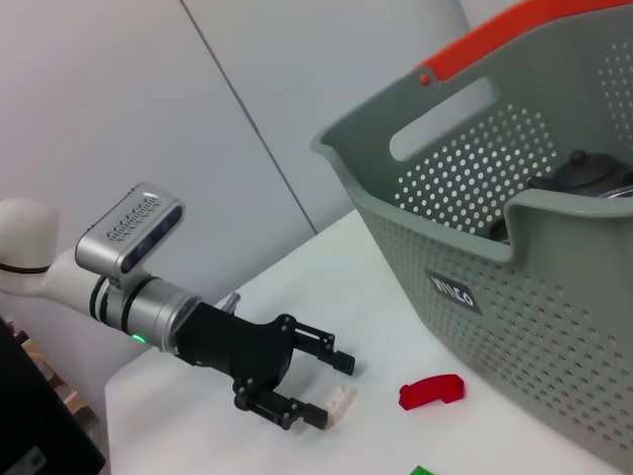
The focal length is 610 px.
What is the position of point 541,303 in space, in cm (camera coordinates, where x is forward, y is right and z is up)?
(29.4, 10.7, -3.2)

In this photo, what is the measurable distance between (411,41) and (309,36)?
154 mm

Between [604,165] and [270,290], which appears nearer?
[604,165]

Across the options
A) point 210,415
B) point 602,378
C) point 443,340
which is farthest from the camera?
point 210,415

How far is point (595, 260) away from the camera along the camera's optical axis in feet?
0.766

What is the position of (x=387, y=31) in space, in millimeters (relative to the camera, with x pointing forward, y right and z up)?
(875, 100, 291)

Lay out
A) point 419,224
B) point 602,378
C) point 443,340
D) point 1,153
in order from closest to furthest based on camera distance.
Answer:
point 602,378
point 419,224
point 443,340
point 1,153

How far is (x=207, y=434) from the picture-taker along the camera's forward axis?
588 millimetres

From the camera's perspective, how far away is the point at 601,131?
561 millimetres

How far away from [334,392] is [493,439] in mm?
168

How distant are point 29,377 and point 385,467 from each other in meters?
0.519

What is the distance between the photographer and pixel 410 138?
3.056ft

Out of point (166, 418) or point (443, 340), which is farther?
point (166, 418)

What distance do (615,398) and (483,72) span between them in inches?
13.74

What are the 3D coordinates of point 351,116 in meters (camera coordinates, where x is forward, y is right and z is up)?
(0.525, 0.030, 0.104)

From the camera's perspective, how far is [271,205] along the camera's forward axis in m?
0.884

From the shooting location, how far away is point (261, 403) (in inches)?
19.14

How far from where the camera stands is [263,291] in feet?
2.648

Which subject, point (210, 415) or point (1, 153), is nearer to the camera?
point (210, 415)

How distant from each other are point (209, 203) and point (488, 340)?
0.543 m

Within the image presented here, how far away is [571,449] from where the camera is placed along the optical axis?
0.375 metres

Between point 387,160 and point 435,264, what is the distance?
18.5cm

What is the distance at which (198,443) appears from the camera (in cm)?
58.3
